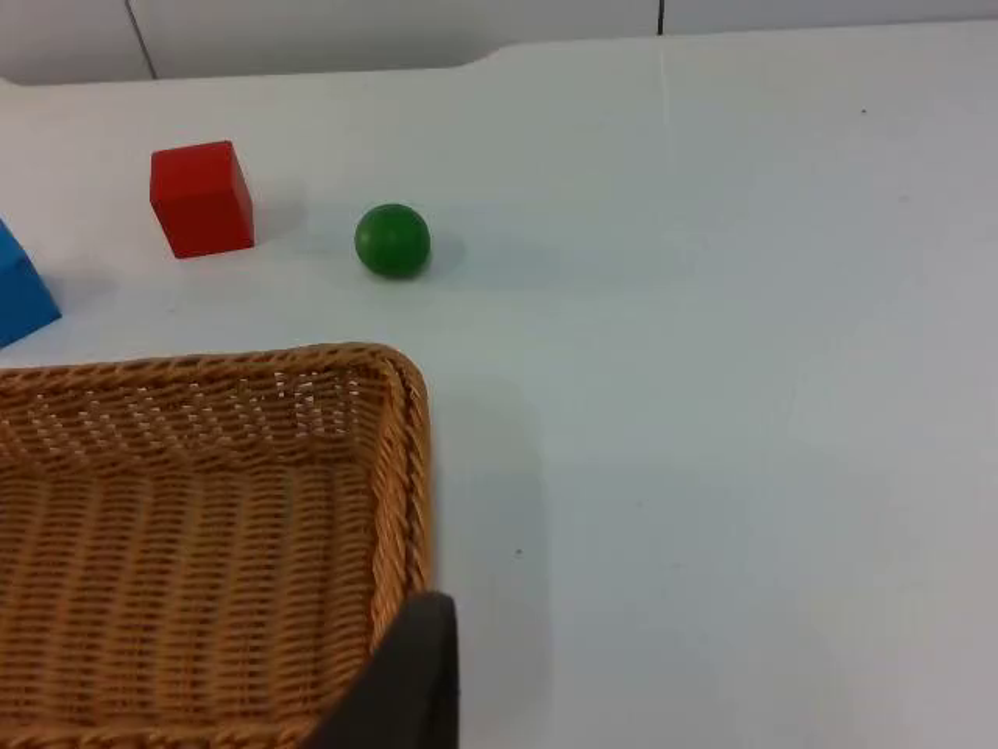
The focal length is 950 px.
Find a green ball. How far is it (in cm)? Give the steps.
Pixel: (392, 241)
Edge pixels: (354, 241), (431, 241)
Apparent size = 431 - 354 = 77 px
Real size ≈ 4.5 cm
Depth = focal length · real size / apparent size = 950 · 4.5 / 77 = 55.5 cm
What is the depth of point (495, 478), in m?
0.475
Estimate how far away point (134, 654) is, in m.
0.416
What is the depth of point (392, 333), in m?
0.546
